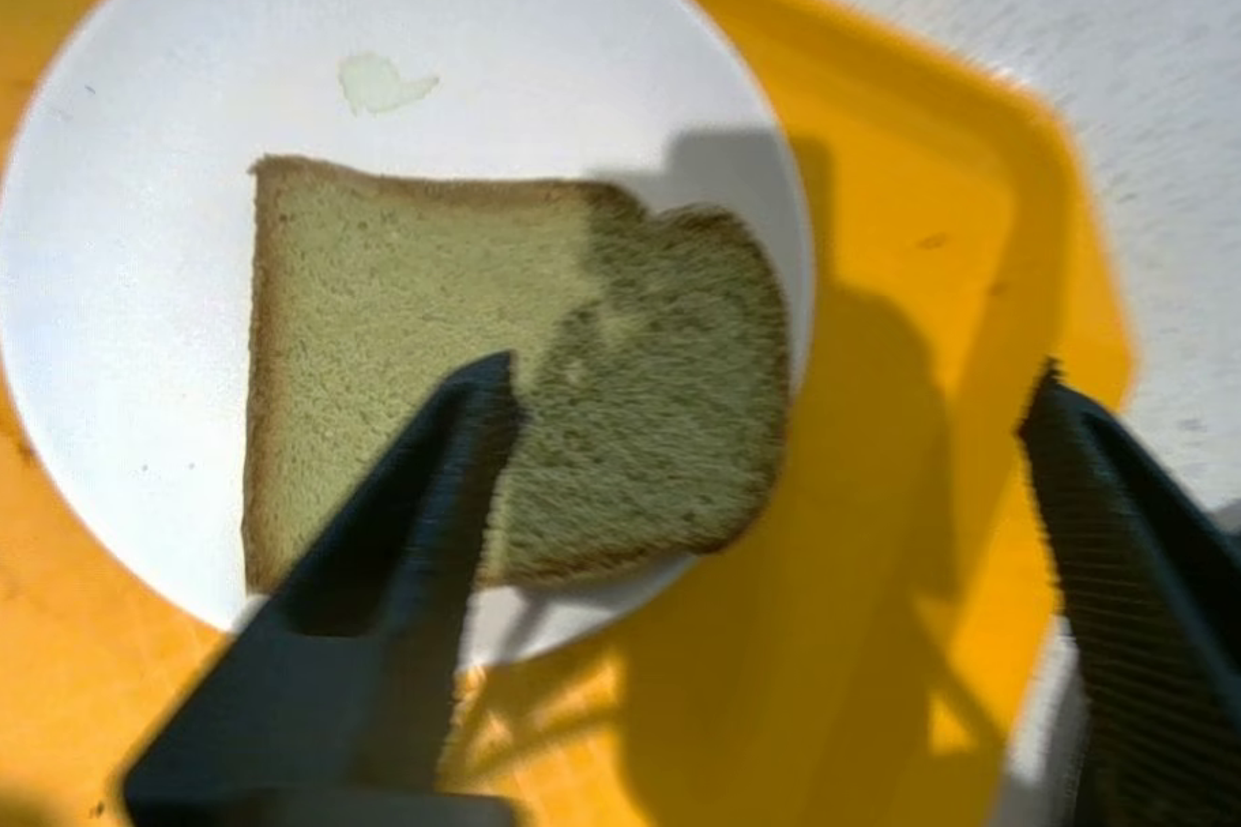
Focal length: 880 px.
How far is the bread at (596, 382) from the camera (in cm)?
21.1
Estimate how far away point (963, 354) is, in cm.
25.9
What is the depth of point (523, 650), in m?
0.222
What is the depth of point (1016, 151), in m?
0.257
